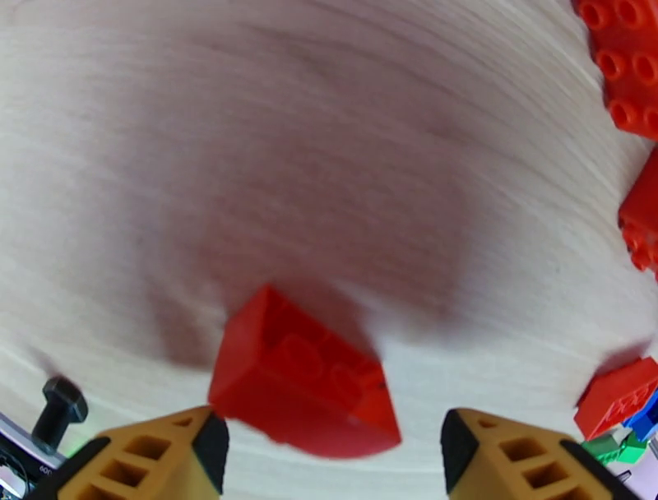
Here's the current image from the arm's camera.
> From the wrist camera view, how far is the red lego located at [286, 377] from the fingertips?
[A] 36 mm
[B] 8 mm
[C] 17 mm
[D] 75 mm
[A]
